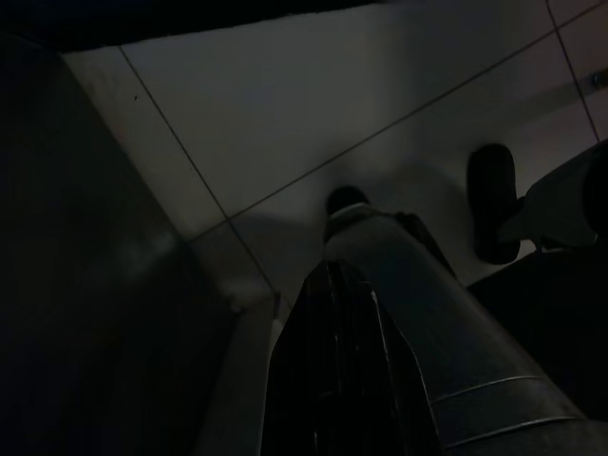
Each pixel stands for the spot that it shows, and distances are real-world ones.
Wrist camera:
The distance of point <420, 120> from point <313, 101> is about 16.6cm.
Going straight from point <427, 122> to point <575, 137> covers 25.3cm.
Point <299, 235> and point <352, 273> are 51.2cm apart.
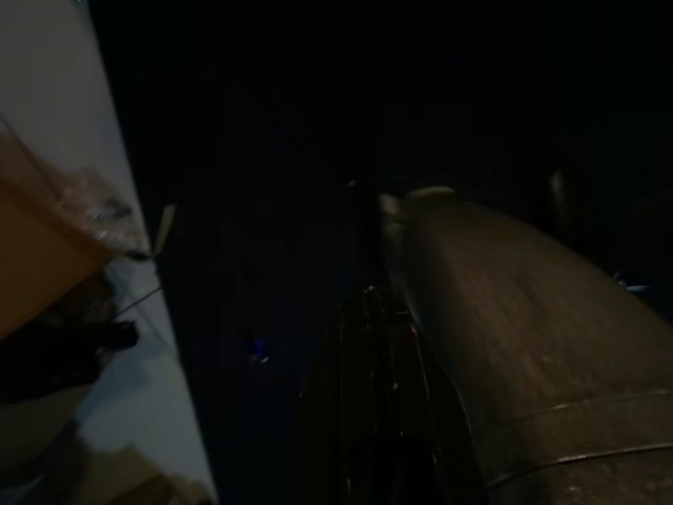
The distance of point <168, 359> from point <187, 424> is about 13.5cm.
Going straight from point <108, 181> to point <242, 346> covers 34.8cm.
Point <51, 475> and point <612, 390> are 103.0cm apart.
